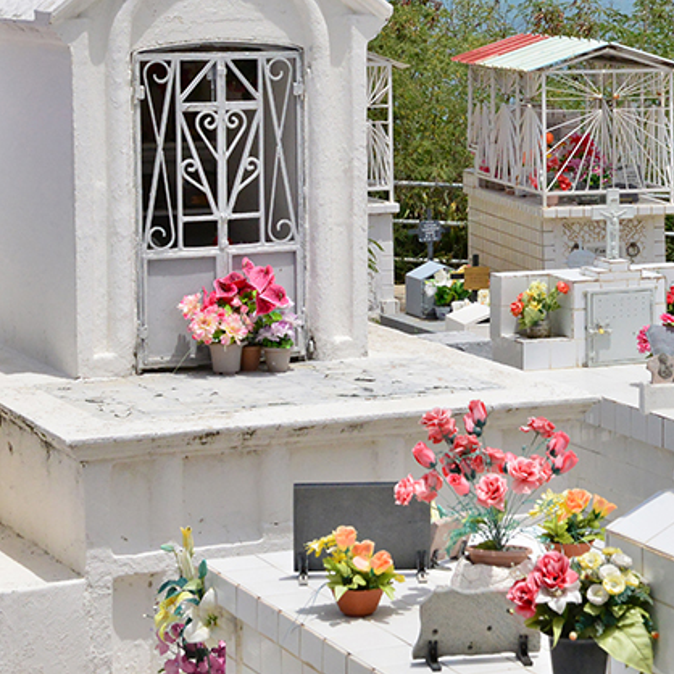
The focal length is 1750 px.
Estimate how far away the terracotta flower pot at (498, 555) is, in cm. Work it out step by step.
Opposite edges: (465, 555), (530, 555)
Real span: about 24.0 cm
Span in pixels = 530 - 465 = 65 px
Depth = focal length * real span / span in pixels = 1750 * 24.0 / 65 = 646.2 cm
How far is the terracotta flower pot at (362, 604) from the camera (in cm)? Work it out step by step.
Opposite edges: (337, 604), (380, 602)
Real span: about 16.3 cm
Span in pixels = sqrt((380 - 337)^2 + (604 - 602)^2) = 43 px
Depth = focal length * real span / span in pixels = 1750 * 16.3 / 43 = 663.4 cm
